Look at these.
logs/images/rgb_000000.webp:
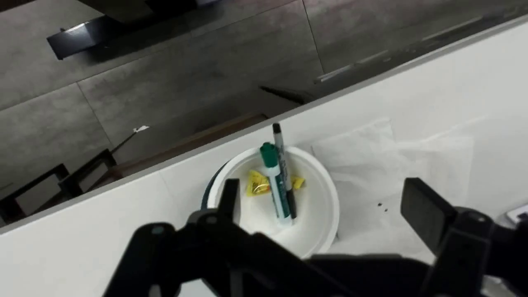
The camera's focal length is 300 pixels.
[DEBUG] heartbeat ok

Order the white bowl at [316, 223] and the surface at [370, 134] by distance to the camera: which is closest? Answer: white bowl at [316, 223]
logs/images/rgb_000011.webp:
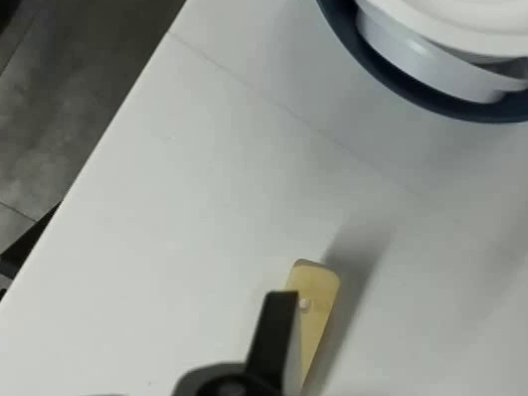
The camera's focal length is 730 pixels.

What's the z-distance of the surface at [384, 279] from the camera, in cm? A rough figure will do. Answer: 38
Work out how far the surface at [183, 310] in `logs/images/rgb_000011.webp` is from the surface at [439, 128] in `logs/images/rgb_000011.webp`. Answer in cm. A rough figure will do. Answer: 16
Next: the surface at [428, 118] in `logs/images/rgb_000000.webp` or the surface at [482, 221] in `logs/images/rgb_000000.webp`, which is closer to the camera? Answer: surface at [482, 221] in `logs/images/rgb_000000.webp`
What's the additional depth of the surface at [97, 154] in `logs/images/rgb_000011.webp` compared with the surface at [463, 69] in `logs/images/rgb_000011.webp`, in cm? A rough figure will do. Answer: 6
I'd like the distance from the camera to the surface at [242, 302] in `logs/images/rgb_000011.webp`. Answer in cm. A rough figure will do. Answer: 38
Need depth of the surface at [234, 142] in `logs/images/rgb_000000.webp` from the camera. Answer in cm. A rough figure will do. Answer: 42
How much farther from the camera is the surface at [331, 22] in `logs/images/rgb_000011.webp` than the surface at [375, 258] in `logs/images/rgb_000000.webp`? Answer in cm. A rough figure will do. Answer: 21
